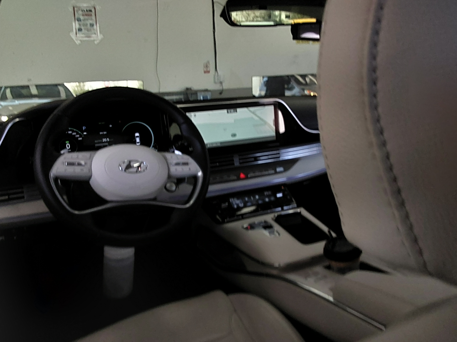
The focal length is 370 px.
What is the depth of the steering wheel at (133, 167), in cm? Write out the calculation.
Endpoints: (33, 166), (209, 166)
Real span ≈ 39.8 cm
Apparent span = 209 − 33 = 176 px
Depth = focal length × real span ÷ apparent span = 370 × 39.8 ÷ 176 = 83.7 cm
